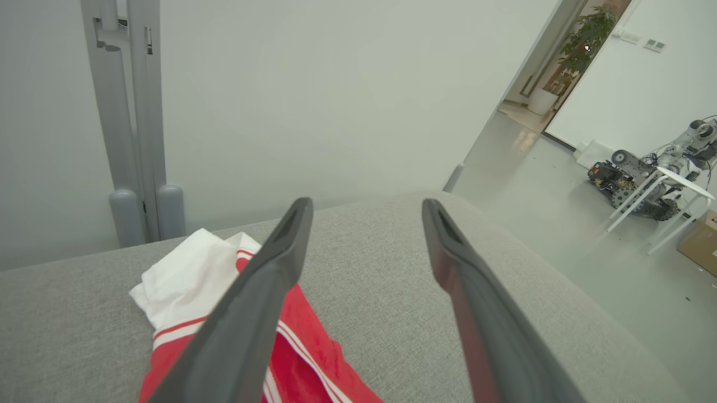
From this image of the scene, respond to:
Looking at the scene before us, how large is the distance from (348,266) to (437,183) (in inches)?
32.85

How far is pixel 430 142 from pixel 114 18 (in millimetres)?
764

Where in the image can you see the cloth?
(303,347)

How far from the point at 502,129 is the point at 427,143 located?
2752mm

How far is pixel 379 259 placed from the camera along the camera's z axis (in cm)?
32.6

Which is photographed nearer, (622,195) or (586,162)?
(622,195)

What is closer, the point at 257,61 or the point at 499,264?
the point at 499,264

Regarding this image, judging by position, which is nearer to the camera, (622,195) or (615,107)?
(622,195)

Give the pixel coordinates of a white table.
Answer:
[685,181]

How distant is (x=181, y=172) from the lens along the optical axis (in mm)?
491

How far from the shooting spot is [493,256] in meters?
0.412

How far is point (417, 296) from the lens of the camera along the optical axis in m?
0.295

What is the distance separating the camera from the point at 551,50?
394.4 centimetres

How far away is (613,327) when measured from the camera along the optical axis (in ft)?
1.249

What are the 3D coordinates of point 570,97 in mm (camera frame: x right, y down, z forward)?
(2574, -1151, 3230)

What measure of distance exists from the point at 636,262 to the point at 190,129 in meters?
2.150

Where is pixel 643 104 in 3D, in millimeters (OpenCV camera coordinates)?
(2894, -894, 2620)

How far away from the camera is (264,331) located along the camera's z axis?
66 millimetres

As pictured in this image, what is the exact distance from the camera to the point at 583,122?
3.109m
